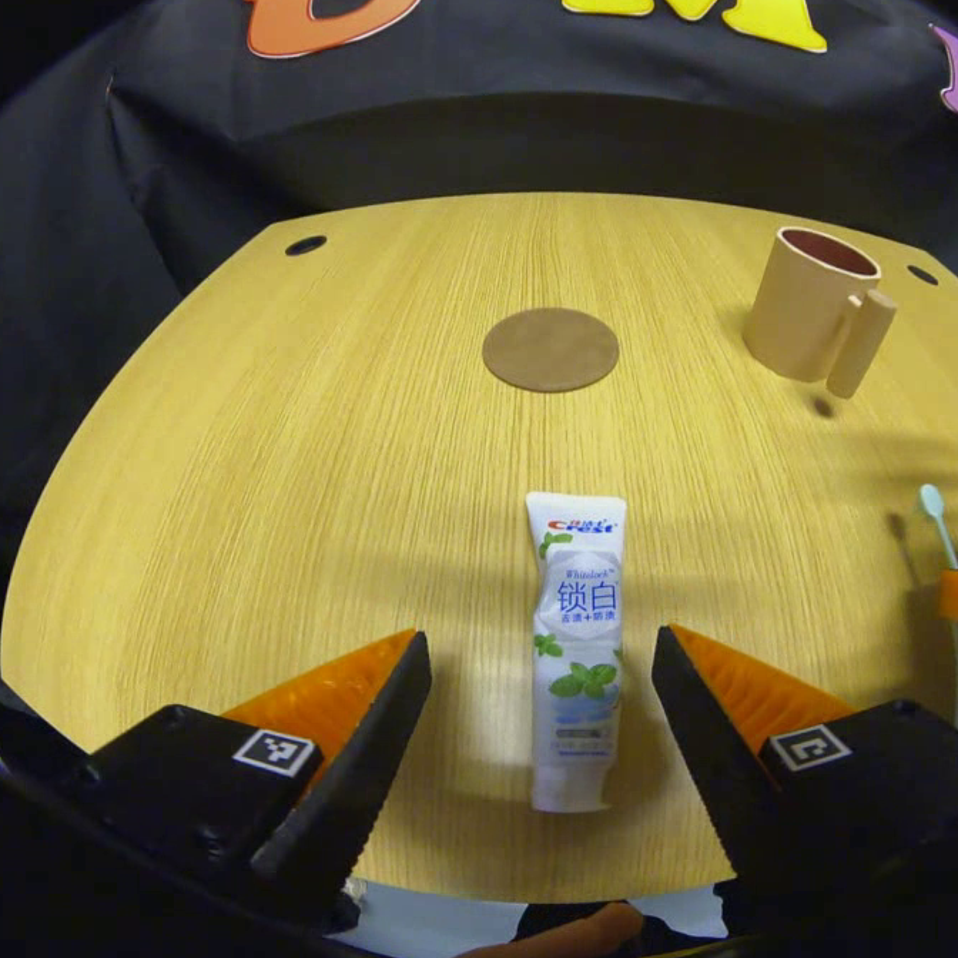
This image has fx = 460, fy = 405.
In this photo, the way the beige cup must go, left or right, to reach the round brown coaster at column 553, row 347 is left.
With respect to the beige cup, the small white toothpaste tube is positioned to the left in the frame.
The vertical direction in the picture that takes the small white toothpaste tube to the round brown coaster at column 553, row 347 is up.
